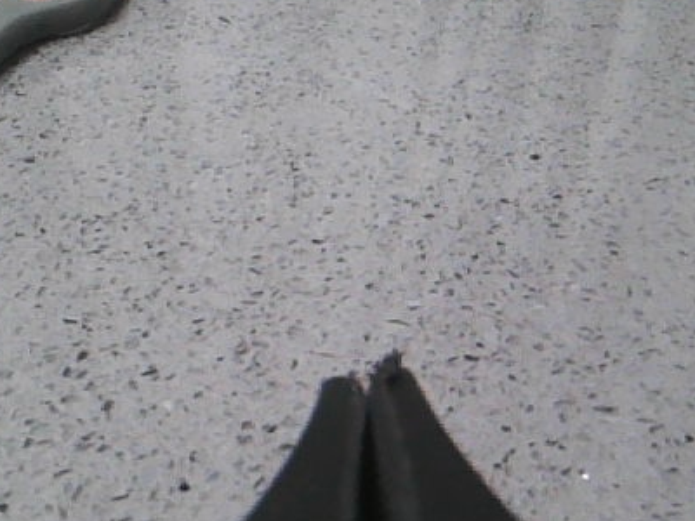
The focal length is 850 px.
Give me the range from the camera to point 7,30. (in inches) 10.6
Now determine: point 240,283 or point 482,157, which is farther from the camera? point 482,157
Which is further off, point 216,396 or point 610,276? point 610,276
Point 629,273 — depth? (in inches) 8.1
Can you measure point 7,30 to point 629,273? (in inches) 7.9
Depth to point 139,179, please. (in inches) 9.0
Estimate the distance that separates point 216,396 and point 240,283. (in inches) 1.3
